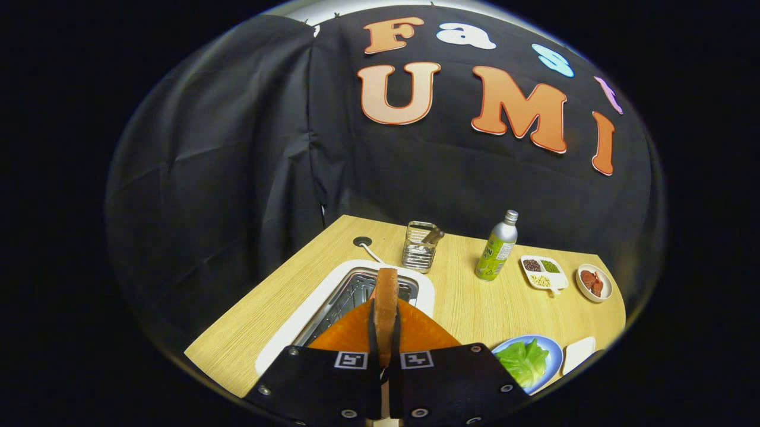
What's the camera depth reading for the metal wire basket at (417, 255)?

42.7 cm

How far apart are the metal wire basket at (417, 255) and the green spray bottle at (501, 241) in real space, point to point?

19.1 cm

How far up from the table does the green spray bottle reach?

18.5 cm

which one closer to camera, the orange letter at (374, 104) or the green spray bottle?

The green spray bottle

